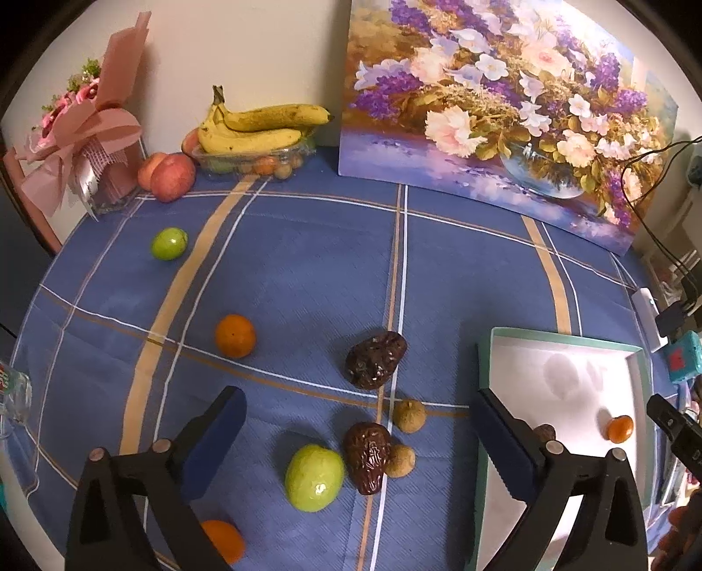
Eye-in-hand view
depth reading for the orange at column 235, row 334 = 20.1 cm
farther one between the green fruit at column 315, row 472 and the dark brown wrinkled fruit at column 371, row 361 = the dark brown wrinkled fruit
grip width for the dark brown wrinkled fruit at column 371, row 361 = 3.5 cm
